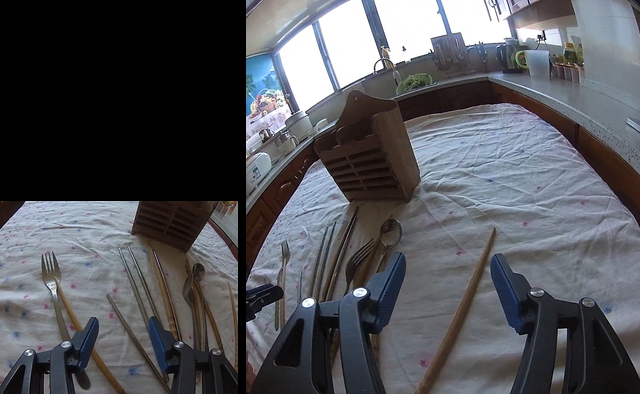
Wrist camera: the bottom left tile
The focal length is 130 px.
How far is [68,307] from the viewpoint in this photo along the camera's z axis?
0.15 metres

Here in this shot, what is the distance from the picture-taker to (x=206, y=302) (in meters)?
0.20

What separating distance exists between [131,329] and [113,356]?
0.130 feet

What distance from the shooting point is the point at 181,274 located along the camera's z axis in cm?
22.7

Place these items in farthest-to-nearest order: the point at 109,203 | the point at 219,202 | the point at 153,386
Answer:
the point at 219,202, the point at 109,203, the point at 153,386

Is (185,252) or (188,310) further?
(185,252)

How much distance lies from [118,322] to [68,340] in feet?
0.21

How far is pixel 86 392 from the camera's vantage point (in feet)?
0.36

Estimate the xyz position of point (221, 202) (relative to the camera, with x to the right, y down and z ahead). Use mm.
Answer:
(834, -750, 610)

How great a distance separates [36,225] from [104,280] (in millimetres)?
224

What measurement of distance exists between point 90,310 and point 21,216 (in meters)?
0.34

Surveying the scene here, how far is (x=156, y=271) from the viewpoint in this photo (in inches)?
8.42

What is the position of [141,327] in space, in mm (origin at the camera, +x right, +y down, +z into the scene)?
(29, 38, 162)

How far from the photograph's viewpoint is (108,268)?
0.652 ft

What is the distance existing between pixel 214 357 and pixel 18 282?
0.771 ft

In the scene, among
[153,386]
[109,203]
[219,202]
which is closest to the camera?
[153,386]

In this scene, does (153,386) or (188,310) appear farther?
(188,310)

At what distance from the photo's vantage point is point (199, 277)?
0.714 ft

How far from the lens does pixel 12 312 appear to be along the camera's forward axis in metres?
0.13

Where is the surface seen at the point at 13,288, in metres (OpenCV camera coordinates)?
(-0.156, -0.010, 0.149)

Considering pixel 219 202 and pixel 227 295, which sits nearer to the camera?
pixel 227 295

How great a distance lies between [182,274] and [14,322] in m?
0.28

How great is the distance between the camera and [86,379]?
12.0 centimetres
